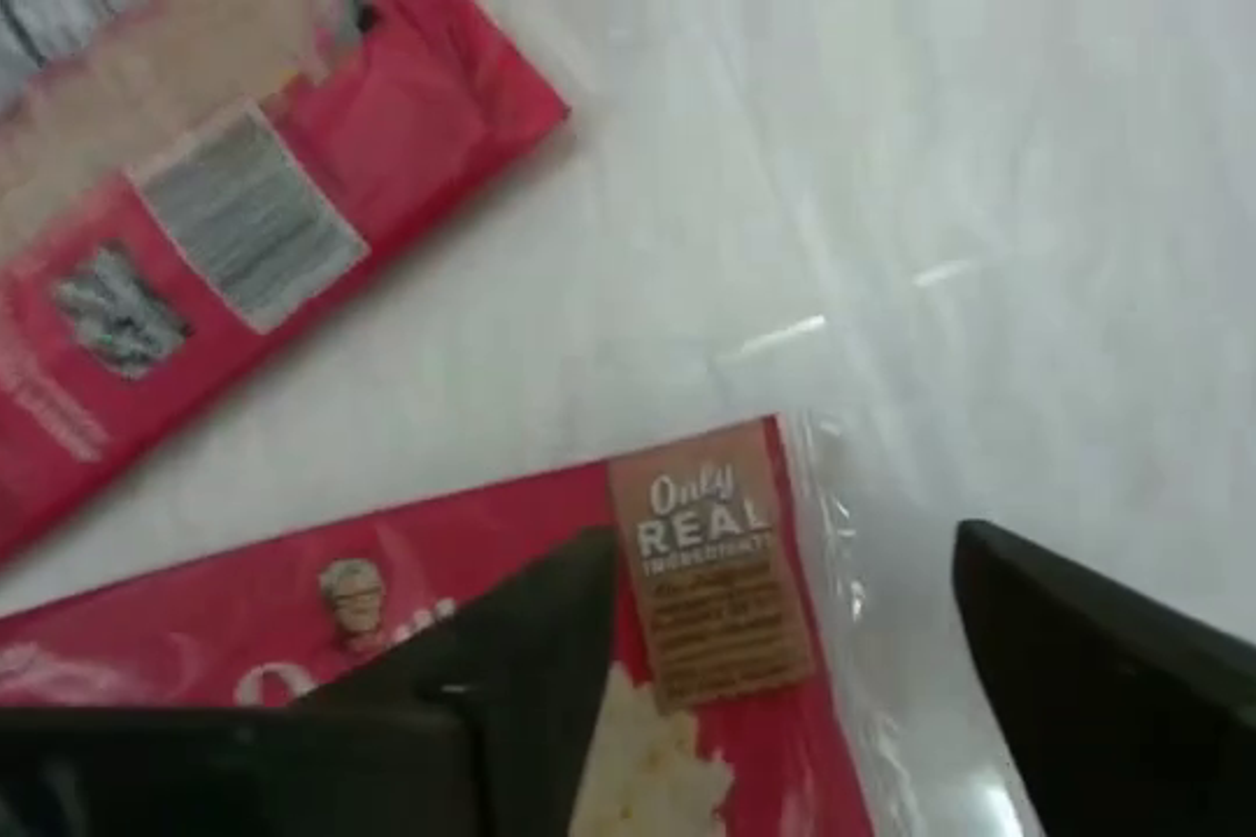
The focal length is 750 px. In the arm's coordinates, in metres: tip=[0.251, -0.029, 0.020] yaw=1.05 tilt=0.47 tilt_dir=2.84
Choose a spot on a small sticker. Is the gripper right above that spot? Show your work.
Small sticker: pixel (698, 512)
Spot straight below the gripper: (783, 545)
Error right in the image: about -0.013 m
Error up in the image: about 0.005 m
Image right, in the arm's axes = (cos(yaw), sin(yaw)) = (cos(1.05), sin(1.05)) = (0.498, 0.867)
Image up, in the arm's axes = (-sin(yaw), cos(yaw)) = (-0.867, 0.498)
Move = error right * image right + error up * image up = -0.013 * (0.498, 0.867) + 0.005 * (-0.867, 0.498) = (-0.011, -0.009) m
Target = tip + move = (0.251, -0.029) + (-0.011, -0.009) = (0.240, -0.038) m
Length of the move = sqrt((-0.011)^2 + (-0.009)^2) = 0.014 m
Lined up (within 0.02 m)? 0.014 < 0.02, so yes
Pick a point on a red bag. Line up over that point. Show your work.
Red bag: pixel (233, 224)
Spot straight below the gripper: (783, 545)
Error right in the image: about -0.098 m
Error up in the image: about 0.057 m
Image right, in the arm's axes = (cos(yaw), sin(yaw)) = (cos(1.05), sin(1.05)) = (0.498, 0.867)
Image up, in the arm's axes = (-sin(yaw), cos(yaw)) = (-0.867, 0.498)
Move = error right * image right + error up * image up = -0.098 * (0.498, 0.867) + 0.057 * (-0.867, 0.498) = (-0.098, -0.057) m
Target = tip + move = (0.251, -0.029) + (-0.098, -0.057) = (0.153, -0.086) m
Length of the move = sqrt((-0.098)^2 + (-0.057)^2) = 0.113 m
Already lined up (within 0.02 m)? 0.113 >= 0.02, so no
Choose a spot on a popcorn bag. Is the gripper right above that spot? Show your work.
Popcorn bag: pixel (284, 624)
Spot straight below the gripper: (783, 545)
Error right in the image: about -0.083 m
Error up in the image: about -0.014 m
Image right, in the arm's axes = (cos(yaw), sin(yaw)) = (cos(1.05), sin(1.05)) = (0.498, 0.867)
Image up, in the arm's axes = (-sin(yaw), cos(yaw)) = (-0.867, 0.498)
Move = error right * image right + error up * image up = -0.083 * (0.498, 0.867) + (-0.014) * (-0.867, 0.498) = (-0.029, -0.079) m
Target = tip + move = (0.251, -0.029) + (-0.029, -0.079) = (0.222, -0.108) m
Length of the move = sqrt((-0.029)^2 + (-0.079)^2) = 0.084 m
Lined up (within 0.02 m)? 0.084 >= 0.02, so no
